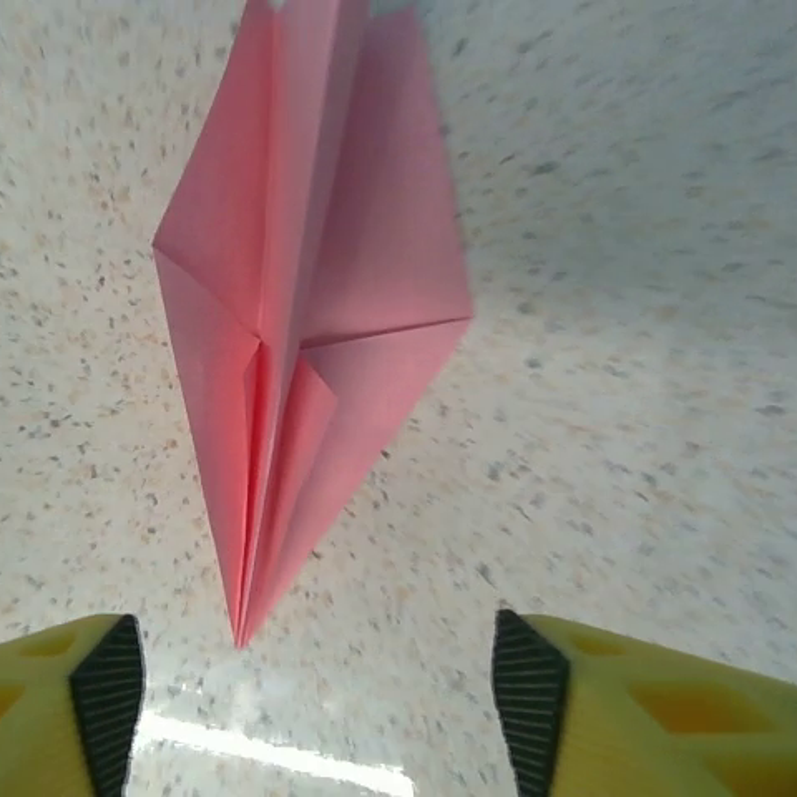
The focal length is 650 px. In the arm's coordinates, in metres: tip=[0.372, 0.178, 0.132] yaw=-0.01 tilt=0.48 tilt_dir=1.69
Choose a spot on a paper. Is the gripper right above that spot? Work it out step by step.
Paper: pixel (319, 344)
Going straight down, the gripper lands at: (342, 519)
Gap right in the picture: about -0.007 m
Gap up in the picture: about 0.056 m
Picture right, in the arm's axes = (cos(yaw), sin(yaw)) = (cos(-0.01), sin(-0.01)) = (1.000, -0.010)
Picture up, in the arm's axes = (-sin(yaw), cos(yaw)) = (0.010, 1.000)
Move = gap right * picture right + gap up * picture up = -0.007 * (1.000, -0.010) + 0.056 * (0.010, 1.000) = (-0.006, 0.056) m
New position = tip + move = (0.372, 0.178) + (-0.006, 0.056) = (0.366, 0.234) m
Length of the move = sqrt((-0.006)^2 + 0.056^2) = 0.056 m
Lined up (within 0.02 m)? 0.056 >= 0.02, so no
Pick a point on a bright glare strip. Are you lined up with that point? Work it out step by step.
Bright glare strip: pixel (231, 743)
Going straight down, the gripper lands at: (342, 519)
Gap right in the picture: about -0.038 m
Gap up in the picture: about -0.075 m
Picture right, in the arm's axes = (cos(yaw), sin(yaw)) = (cos(-0.01), sin(-0.01)) = (1.000, -0.010)
Picture up, in the arm's axes = (-sin(yaw), cos(yaw)) = (0.010, 1.000)
Move = gap right * picture right + gap up * picture up = -0.038 * (1.000, -0.010) + (-0.075) * (0.010, 1.000) = (-0.039, -0.075) m
New position = tip + move = (0.372, 0.178) + (-0.039, -0.075) = (0.333, 0.103) m
Length of the move = sqrt((-0.039)^2 + (-0.075)^2) = 0.085 m
Lined up (within 0.02 m)? 0.085 >= 0.02, so no
